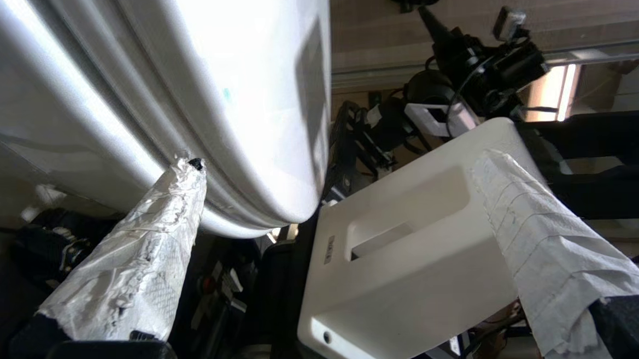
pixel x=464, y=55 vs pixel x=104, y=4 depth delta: 47 cm.
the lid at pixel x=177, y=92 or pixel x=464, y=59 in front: The lid at pixel x=177, y=92.
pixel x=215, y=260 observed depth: 53 cm.
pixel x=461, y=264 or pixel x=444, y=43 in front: Pixel x=461, y=264.
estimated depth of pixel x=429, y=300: 32 cm.
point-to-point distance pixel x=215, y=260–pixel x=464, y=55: 50 cm.
